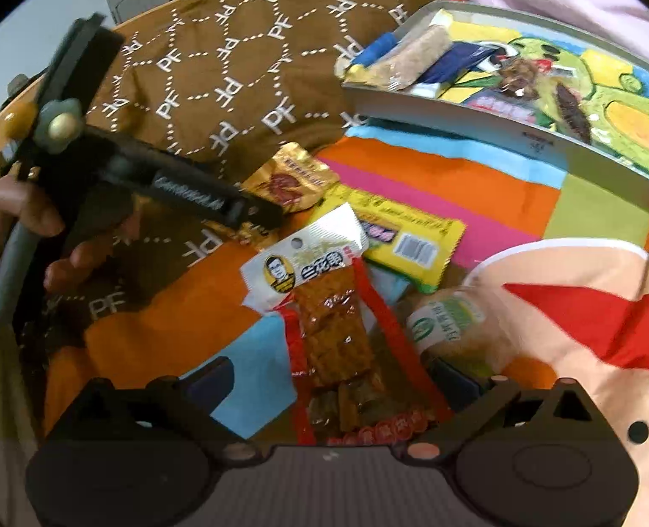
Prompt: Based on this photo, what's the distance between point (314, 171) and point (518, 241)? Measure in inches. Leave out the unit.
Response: 6.6

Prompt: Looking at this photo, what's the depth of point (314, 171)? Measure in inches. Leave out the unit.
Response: 10.0

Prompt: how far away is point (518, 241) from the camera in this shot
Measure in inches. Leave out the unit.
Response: 7.1

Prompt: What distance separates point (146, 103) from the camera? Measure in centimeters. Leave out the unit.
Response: 29.8

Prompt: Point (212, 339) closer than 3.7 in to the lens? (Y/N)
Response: N.

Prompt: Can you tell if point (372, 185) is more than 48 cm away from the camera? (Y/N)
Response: N.

